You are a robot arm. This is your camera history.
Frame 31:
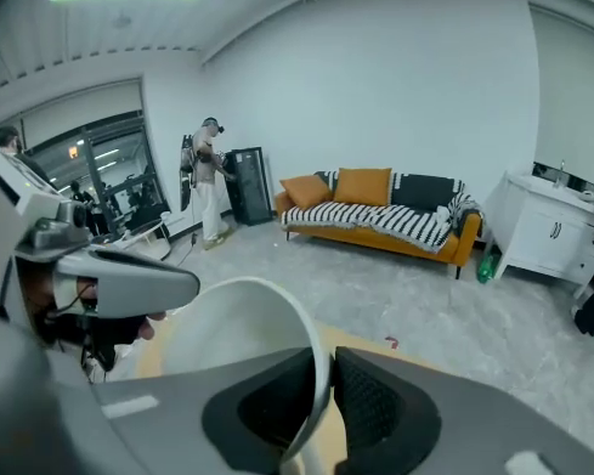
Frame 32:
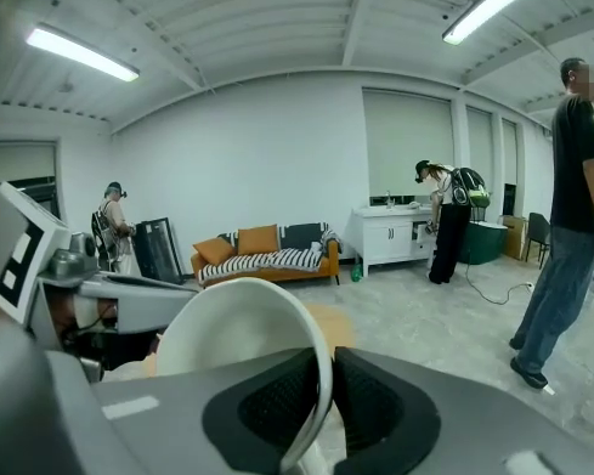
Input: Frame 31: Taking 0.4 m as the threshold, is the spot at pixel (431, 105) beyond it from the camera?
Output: yes
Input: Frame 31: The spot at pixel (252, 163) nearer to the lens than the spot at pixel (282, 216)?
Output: no
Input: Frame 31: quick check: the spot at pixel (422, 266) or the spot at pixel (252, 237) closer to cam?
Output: the spot at pixel (422, 266)
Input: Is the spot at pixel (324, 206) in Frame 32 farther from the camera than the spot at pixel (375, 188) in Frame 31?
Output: yes
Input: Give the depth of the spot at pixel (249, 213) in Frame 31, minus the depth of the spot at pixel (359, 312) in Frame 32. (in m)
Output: 1.19 m
